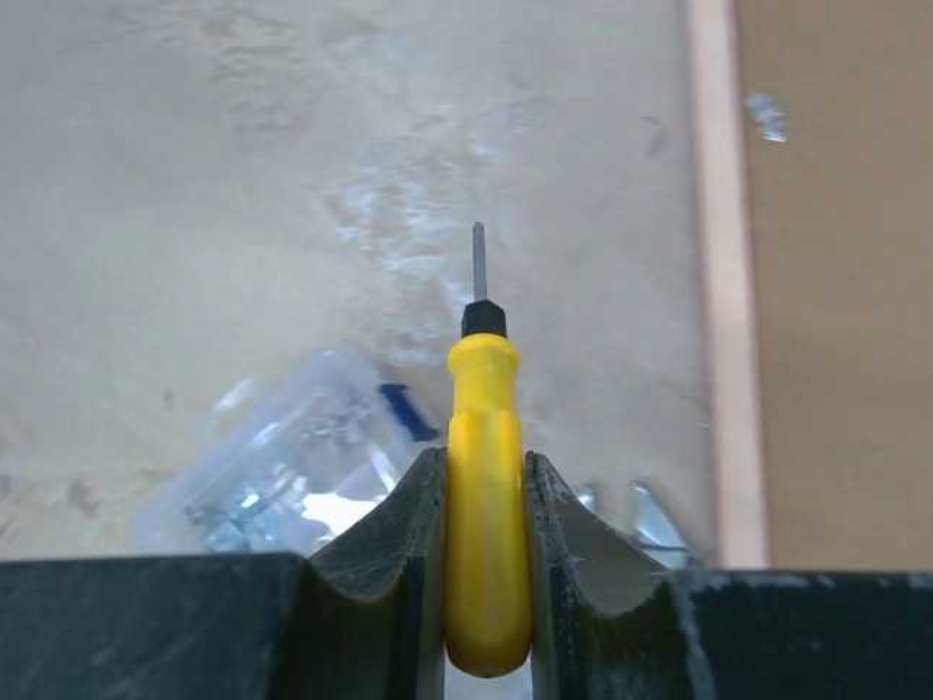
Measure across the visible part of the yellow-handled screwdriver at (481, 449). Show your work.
Real size ≈ 1.5 cm
Opposite edges: (449, 449), (521, 449)
Apparent size = 521 − 449 = 72 px
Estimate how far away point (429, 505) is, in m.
0.105
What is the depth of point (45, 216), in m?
0.360
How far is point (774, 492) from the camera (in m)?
0.237
